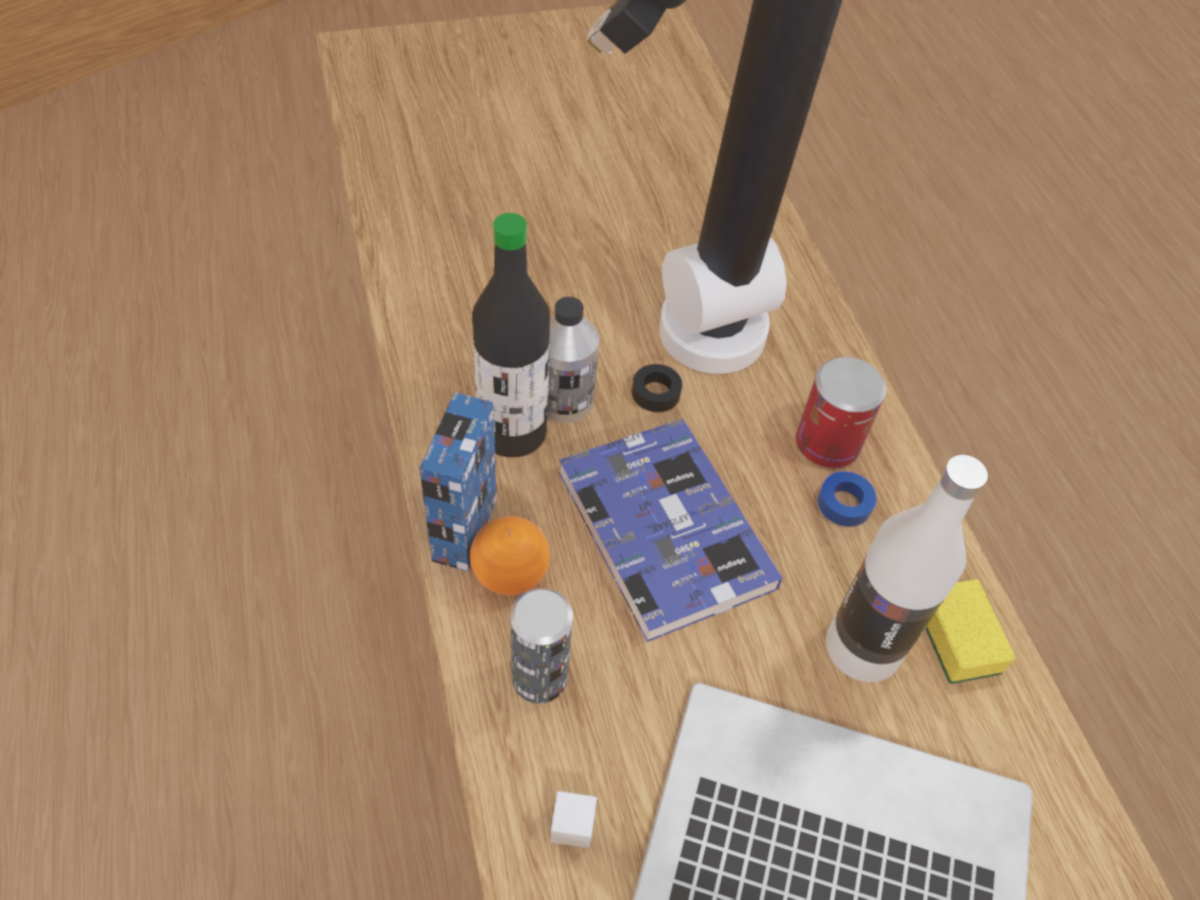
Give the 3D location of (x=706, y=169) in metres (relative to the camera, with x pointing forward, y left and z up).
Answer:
(1.462, -0.147, 0.387)

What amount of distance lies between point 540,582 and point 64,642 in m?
1.096

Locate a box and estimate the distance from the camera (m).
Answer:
(459, 479), 0.936 m

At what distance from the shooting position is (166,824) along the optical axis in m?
1.597

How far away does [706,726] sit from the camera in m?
0.975

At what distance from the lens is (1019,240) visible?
2488mm

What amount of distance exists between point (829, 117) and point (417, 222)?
1.686 m

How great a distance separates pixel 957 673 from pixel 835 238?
63.83 inches

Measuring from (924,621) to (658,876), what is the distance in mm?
317

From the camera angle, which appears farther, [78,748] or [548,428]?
[78,748]

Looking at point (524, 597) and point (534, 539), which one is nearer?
point (524, 597)

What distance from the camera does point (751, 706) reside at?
989mm

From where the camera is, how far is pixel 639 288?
1319mm

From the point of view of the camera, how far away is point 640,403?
120.3cm

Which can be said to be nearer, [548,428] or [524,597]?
[524,597]

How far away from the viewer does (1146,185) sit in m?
2.636

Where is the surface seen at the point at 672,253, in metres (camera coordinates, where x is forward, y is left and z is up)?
(1.182, -0.081, 0.219)

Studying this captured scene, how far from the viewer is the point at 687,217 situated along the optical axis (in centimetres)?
140.2
